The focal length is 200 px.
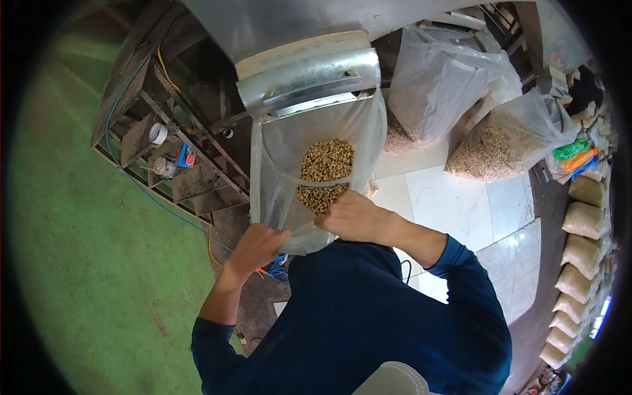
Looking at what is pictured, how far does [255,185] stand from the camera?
46.0 cm

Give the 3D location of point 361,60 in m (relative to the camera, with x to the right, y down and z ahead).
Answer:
(0.095, -0.293, 0.351)

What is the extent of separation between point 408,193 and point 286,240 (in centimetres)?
125.8

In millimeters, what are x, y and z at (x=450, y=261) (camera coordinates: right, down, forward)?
(242, 115, 296)

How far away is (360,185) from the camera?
15.71 inches

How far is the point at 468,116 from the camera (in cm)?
130.6

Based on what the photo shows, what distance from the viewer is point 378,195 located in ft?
4.621

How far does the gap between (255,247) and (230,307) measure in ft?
0.454

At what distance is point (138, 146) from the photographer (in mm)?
694

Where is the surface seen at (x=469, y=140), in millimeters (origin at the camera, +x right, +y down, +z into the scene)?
(1117, -424, 1137)

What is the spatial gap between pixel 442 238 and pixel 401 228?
0.093 metres

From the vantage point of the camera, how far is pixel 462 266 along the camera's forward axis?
0.281 meters

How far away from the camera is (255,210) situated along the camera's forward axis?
0.438 metres

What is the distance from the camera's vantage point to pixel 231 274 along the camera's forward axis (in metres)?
0.351

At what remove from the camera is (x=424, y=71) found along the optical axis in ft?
1.894

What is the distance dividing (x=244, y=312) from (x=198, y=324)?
4.832 ft

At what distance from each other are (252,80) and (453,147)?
1.641 m

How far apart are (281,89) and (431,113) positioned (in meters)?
0.705
